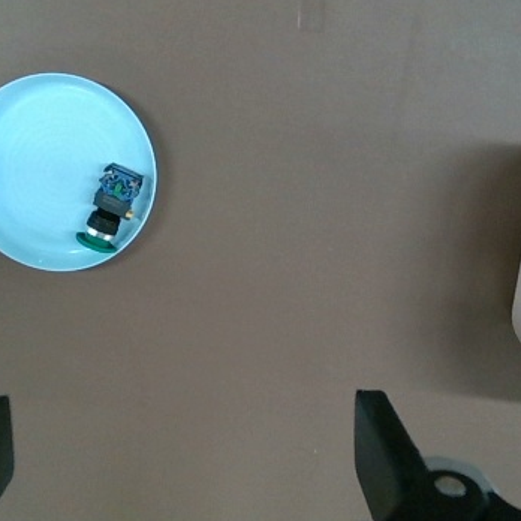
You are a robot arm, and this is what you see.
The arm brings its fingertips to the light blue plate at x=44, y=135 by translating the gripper 0.157 meters to the left, 0.073 meters up and 0.384 meters forward.
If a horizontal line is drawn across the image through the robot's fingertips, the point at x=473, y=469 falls below it.
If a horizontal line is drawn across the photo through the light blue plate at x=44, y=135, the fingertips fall below it.
